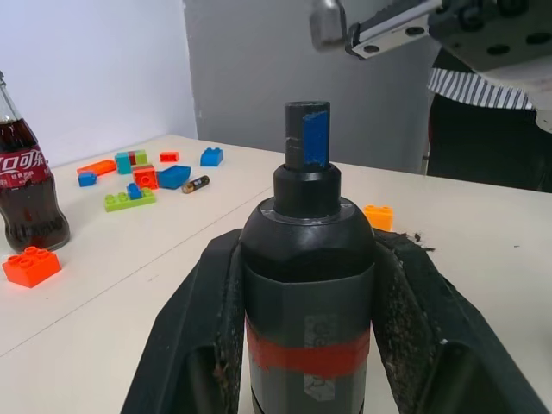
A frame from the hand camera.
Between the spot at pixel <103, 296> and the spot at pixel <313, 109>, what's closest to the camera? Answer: the spot at pixel <313, 109>
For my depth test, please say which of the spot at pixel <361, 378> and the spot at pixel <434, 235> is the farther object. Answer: the spot at pixel <434, 235>
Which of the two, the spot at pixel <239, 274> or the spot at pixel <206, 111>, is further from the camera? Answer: the spot at pixel <206, 111>
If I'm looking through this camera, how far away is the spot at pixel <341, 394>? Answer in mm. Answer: 86 millimetres
